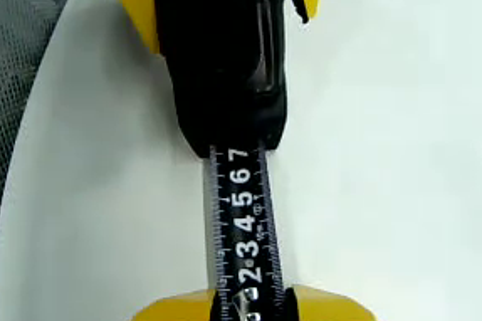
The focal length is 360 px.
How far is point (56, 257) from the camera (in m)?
0.14
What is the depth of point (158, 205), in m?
0.15
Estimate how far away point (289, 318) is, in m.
0.09
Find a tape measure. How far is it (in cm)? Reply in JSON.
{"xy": [251, 289], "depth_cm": 11.6}
